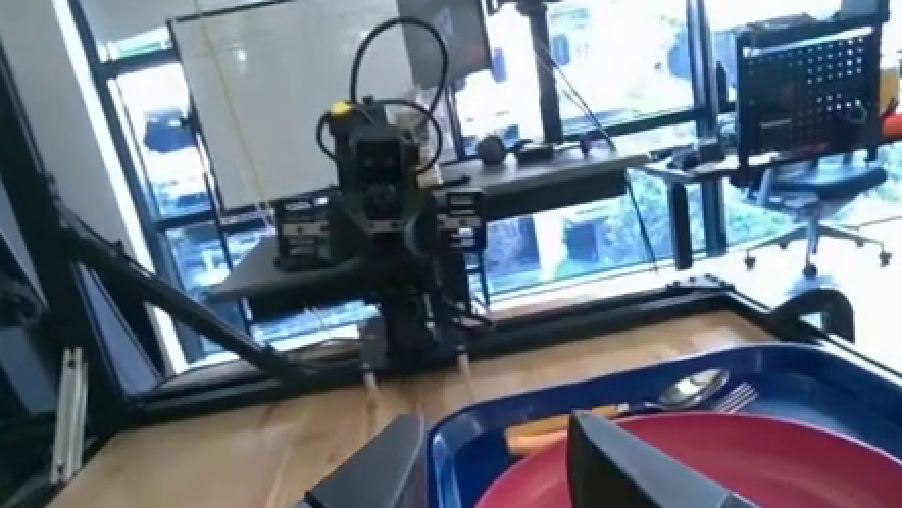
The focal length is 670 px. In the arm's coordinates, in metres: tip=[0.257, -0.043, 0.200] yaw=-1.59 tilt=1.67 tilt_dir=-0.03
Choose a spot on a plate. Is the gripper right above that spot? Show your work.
Plate: at (796, 476)
Spot straight below the gripper: below the picture
Gap right in the picture ≈ 0.180 m
Gap up in the picture ≈ 0.271 m
Picture right, in the arm's axes = (cos(yaw), sin(yaw)) = (cos(-1.59), sin(-1.59)) = (-0.019, -1.000)
Picture up, in the arm's axes = (-sin(yaw), cos(yaw)) = (1.000, -0.019)
Move = gap right × picture right + gap up × picture up = 0.180 × (-0.019, -1.000) + 0.271 × (1.000, -0.019) = (0.268, -0.185) m
New position = tip + move = (0.257, -0.043) + (0.268, -0.185) = (0.525, -0.228) m
Distance to move = √(0.268² + (-0.185)²) = 0.326 m
Lined up (within 0.02 m)? 0.326 ≥ 0.02, so no
